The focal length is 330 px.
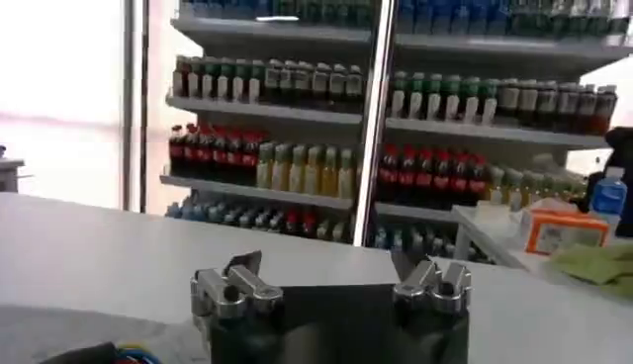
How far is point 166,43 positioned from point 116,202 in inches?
44.53

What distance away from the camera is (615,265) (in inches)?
22.60

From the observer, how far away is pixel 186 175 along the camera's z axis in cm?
149.5

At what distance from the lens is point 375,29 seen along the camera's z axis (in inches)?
46.36

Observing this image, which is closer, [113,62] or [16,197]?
[16,197]

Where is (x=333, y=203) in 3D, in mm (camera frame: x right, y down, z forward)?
(56, 62, 1370)

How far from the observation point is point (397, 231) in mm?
1469

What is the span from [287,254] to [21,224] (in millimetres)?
492

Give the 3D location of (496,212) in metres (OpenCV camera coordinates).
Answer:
(0.558, 0.076, 1.035)

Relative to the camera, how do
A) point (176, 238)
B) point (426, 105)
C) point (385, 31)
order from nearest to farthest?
point (176, 238), point (385, 31), point (426, 105)

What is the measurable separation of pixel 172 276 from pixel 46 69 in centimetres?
259.2

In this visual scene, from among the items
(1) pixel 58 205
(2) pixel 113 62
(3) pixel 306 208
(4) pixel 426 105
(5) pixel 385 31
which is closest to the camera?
(1) pixel 58 205

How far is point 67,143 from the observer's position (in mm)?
2272

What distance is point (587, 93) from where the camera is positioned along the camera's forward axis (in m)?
1.23

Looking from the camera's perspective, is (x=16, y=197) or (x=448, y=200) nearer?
(x=16, y=197)

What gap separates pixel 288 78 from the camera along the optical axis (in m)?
1.40

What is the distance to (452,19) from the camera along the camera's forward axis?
131.7 cm

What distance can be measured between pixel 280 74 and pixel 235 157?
40.6 centimetres

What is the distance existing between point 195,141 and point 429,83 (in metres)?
1.04

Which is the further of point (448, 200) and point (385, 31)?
point (448, 200)

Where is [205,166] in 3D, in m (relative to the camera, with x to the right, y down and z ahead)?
(-0.533, -0.100, 1.516)

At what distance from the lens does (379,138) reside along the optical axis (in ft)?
4.03

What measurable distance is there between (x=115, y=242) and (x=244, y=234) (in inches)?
8.73
